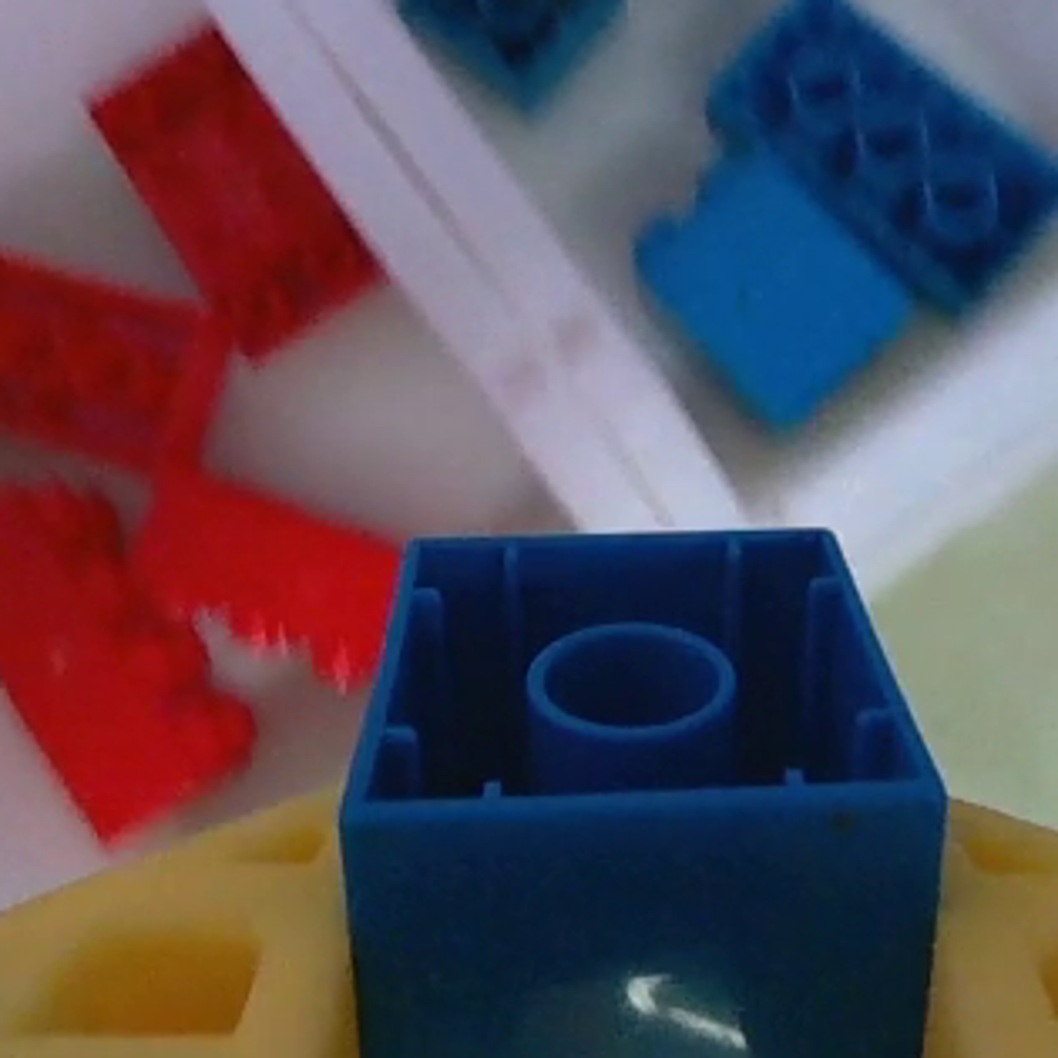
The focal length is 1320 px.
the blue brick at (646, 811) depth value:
64 mm.
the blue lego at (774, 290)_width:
41 mm.
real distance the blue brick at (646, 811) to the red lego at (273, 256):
200 mm.
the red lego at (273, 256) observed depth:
248 mm.
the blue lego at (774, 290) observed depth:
230 mm.
